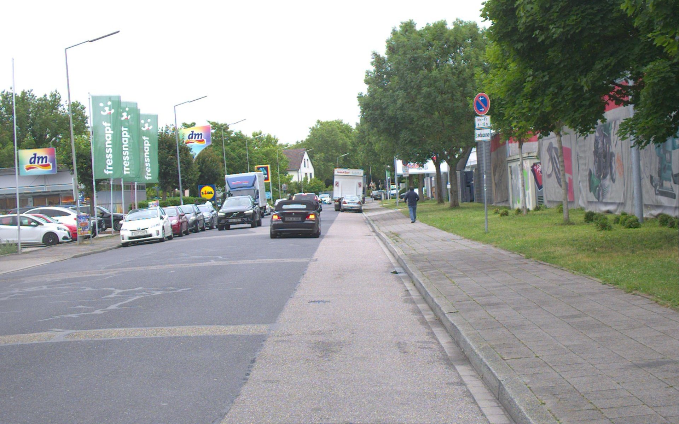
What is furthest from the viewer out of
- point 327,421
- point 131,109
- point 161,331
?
point 131,109

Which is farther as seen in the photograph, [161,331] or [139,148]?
[139,148]

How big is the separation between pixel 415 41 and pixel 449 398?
185ft

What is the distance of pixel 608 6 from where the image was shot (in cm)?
1975

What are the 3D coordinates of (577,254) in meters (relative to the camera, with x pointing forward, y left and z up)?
(20.96, -4.16, -0.81)

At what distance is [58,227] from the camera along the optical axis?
52.6 m

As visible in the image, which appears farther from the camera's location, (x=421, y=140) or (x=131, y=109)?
(x=421, y=140)

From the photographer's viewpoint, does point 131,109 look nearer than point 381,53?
Yes

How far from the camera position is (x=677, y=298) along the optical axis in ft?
41.5

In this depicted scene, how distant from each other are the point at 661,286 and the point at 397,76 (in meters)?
54.6

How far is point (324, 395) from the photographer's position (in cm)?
914

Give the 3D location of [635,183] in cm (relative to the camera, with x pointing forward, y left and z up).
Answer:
(3728, -917, 73)

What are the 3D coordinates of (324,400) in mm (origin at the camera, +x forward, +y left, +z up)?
(8843, 96, -1401)

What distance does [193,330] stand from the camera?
44.1 ft

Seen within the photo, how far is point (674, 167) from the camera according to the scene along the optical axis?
3223 cm

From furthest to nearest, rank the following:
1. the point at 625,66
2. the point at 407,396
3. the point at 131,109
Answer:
the point at 131,109 > the point at 625,66 > the point at 407,396

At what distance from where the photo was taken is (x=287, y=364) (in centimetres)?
1051

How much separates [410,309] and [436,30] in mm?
51379

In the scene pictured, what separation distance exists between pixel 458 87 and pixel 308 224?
23151 mm

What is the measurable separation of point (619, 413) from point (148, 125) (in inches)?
2212

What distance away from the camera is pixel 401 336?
508 inches

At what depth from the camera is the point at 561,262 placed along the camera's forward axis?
65.6 ft

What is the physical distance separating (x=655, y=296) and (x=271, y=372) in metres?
5.33
